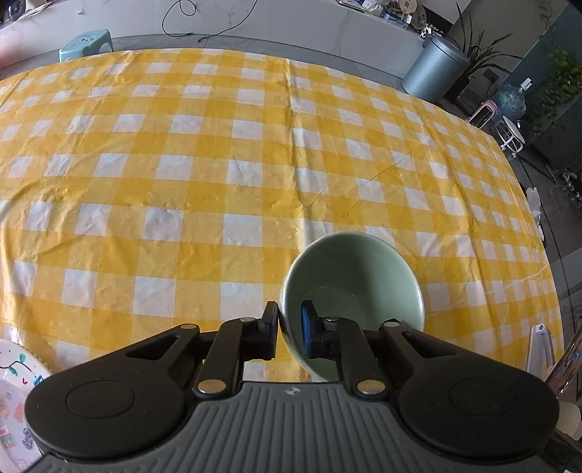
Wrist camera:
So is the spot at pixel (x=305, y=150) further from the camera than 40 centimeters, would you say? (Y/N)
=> N
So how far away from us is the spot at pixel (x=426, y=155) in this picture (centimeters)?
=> Estimated at 31.2 centimeters.
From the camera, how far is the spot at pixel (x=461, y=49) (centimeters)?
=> 111.0 centimeters.
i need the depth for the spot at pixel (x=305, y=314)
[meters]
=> Around 0.121 meters.
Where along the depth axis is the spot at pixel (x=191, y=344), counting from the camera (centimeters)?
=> I'd say 8.2 centimeters.
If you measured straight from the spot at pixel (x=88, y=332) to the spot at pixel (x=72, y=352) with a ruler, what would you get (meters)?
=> Best guess: 0.020 meters.
